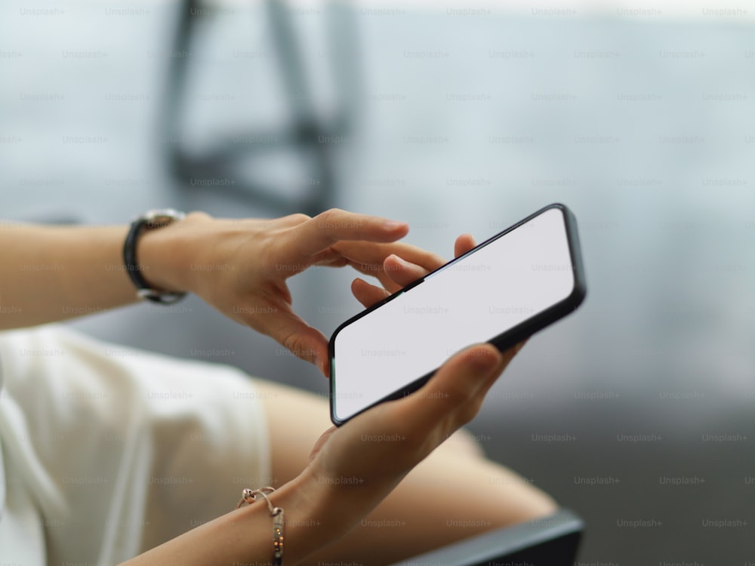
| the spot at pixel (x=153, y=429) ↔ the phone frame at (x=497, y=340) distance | 24.1 cm |
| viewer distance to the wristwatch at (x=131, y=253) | 60.5 cm |
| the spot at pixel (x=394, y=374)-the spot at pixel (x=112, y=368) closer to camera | The spot at pixel (x=394, y=374) |
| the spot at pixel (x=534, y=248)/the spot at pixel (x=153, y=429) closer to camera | The spot at pixel (x=534, y=248) |
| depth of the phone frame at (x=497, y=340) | 44.5 cm |
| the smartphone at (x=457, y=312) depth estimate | 47.7 cm |
